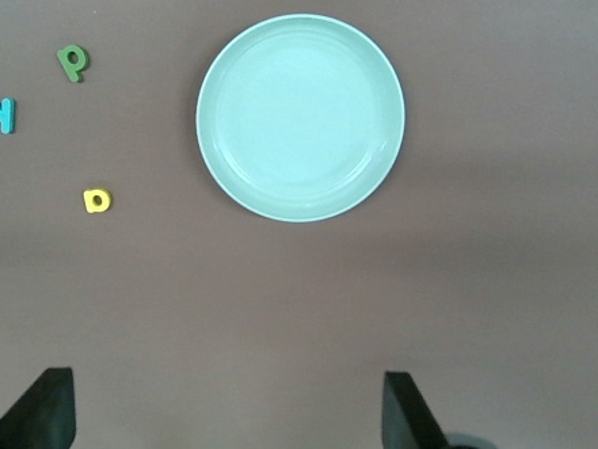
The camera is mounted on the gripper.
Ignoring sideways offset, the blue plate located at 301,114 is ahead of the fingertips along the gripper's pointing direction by 37 cm.
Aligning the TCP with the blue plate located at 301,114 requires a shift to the right.
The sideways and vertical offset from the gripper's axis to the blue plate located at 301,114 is 5 cm to the right and 9 cm up.
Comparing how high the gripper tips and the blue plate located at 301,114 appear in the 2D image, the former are lower.
